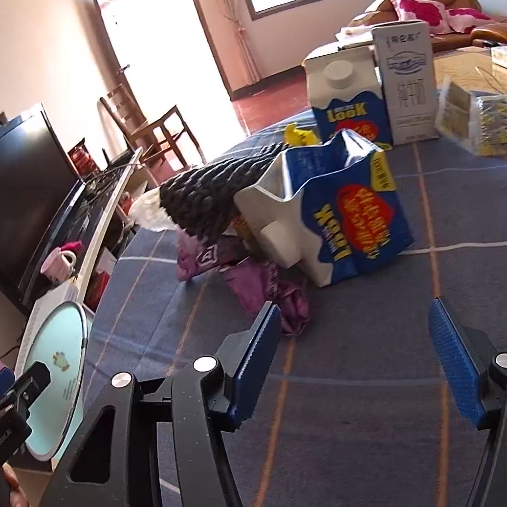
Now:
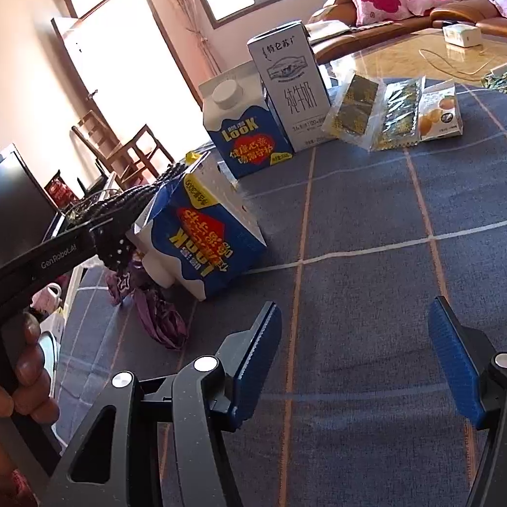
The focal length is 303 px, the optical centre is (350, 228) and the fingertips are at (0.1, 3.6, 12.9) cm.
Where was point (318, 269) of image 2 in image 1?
[455, 256]
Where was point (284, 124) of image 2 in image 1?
[390, 116]
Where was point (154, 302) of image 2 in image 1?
[272, 279]
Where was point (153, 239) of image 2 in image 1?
[302, 211]
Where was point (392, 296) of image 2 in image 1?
out of view
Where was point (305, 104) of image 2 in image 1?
[415, 100]
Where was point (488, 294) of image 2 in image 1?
out of view
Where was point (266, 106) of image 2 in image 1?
[380, 94]
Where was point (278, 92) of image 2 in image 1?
[392, 83]
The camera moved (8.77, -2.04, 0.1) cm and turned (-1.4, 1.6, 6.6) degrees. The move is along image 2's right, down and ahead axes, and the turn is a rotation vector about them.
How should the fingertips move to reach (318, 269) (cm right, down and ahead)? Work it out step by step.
Match in image 1: (455, 256)
Lens distortion: small
With the camera's turn undone = (455, 256) rotated by (1.4, -1.6, -6.6) degrees = (448, 237)
Parallax in x = 448 - 318 = 130 px
Pixels from centre = 448 - 350 = 98 px
Depth = (focal length × move right - pixels from centre × move ahead) / parallax = (303 × 8.77 - 98 × 0.1) / 130 = (2657.31 - 9.8) / 130 = 2647.51 / 130 = 20.4 cm
Right of the camera = (x - centre x) × depth / focal length = (318 - 350) × 20.4 / 303 = -2.2 cm
Down from the camera = (y - centre y) × depth / focal length = (269 - 228) × 20.4 / 303 = 2.8 cm
From the fingertips = (right, down, depth) - fingertips = (-2.2, 2.8, 20.4) - (0.1, 3.6, 12.9) = (-2.3, -0.8, 7.5) cm
Between the fingers? no
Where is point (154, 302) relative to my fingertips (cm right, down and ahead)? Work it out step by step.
Match in image 1: (272, 279)
Lens distortion: too large to triangulate
Depth ≈ 17.3 cm
Right of the camera ≈ -13.6 cm
Down from the camera ≈ 5.1 cm
From the fingertips = (right, down, depth) - fingertips = (-13.6, 5.1, 17.3) - (0.1, 3.6, 12.9) = (-13.7, 1.5, 4.4) cm
Between the fingers? no
